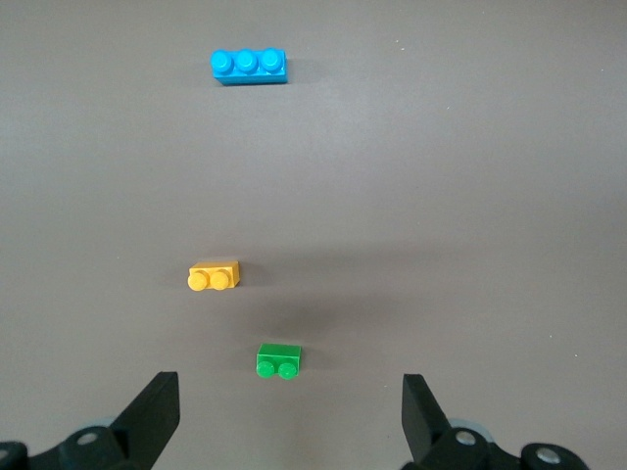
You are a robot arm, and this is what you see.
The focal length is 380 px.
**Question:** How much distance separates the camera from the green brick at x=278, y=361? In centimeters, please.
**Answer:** About 56.2 centimeters.

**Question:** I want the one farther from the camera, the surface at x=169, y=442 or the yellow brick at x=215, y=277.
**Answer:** The surface at x=169, y=442 is more distant.

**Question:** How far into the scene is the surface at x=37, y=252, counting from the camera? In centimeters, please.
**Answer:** About 57.6 centimeters.

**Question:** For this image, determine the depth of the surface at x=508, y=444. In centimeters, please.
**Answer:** Roughly 61.8 centimeters.

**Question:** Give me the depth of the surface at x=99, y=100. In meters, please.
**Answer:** 0.535 meters from the camera.

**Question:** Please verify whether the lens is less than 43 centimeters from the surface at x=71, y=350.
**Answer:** No.

